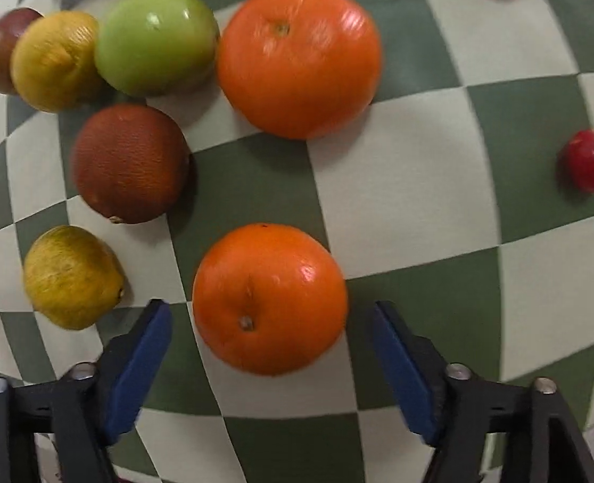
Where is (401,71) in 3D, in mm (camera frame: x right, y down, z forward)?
(49, -75, 129)

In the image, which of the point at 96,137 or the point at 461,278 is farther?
the point at 461,278

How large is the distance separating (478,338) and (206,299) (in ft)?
0.418

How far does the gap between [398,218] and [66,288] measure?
160 mm

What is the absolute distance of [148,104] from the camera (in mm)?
153

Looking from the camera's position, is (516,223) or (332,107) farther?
(516,223)

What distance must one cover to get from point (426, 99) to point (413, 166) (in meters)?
0.032

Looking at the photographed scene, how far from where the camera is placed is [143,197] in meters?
0.122

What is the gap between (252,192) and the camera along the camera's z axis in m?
0.150

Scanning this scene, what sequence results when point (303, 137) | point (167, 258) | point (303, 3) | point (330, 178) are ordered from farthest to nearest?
1. point (167, 258)
2. point (330, 178)
3. point (303, 137)
4. point (303, 3)

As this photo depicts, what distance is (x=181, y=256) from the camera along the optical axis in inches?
6.36

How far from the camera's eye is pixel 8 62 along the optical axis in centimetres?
12.2

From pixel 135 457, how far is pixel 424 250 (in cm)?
25.3

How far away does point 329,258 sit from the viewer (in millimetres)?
124

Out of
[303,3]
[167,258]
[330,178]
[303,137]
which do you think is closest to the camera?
[303,3]

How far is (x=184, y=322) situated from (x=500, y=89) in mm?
200

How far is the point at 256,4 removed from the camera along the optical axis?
0.312ft

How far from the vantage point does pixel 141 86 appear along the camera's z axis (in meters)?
0.119

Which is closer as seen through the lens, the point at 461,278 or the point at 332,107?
the point at 332,107

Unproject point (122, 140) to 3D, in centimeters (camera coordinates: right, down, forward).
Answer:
(-6.8, -3.9, 11.1)

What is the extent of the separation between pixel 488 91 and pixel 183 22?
0.455 ft

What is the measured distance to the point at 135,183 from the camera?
11.7 centimetres

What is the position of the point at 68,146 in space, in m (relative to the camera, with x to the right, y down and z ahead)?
(-0.147, -0.060, 0.169)
